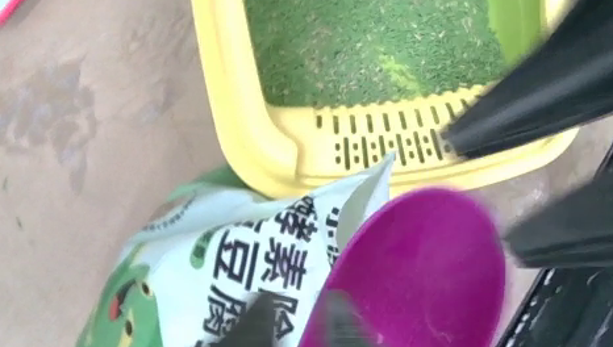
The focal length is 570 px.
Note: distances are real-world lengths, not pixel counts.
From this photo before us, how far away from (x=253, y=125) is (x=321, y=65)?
0.459ft

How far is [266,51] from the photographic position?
0.50 meters

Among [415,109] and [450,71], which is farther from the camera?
[450,71]

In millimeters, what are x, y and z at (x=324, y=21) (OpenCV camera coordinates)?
(17, -134, 511)

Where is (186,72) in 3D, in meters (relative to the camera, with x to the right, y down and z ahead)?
(-0.104, -0.087, 0.503)

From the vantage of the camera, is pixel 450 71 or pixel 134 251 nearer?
pixel 134 251

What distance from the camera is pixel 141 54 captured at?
0.50m

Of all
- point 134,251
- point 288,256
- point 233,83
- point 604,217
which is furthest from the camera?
point 233,83

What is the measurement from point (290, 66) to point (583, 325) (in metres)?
0.34

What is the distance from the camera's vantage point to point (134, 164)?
483mm

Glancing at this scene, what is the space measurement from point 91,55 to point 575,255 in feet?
1.55

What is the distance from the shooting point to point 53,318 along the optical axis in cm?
45.2

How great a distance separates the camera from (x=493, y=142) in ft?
0.35

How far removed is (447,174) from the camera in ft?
1.31

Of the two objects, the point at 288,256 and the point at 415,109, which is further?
the point at 415,109

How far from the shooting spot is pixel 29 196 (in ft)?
1.55

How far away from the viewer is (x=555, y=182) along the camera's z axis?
498 millimetres

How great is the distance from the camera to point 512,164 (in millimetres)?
403

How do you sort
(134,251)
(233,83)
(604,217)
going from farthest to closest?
(233,83) > (134,251) > (604,217)

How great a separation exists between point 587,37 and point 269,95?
0.41 m

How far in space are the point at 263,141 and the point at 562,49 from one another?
0.29 meters

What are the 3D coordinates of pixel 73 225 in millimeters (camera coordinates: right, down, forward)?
(-191, 43, 469)

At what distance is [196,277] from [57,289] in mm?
210
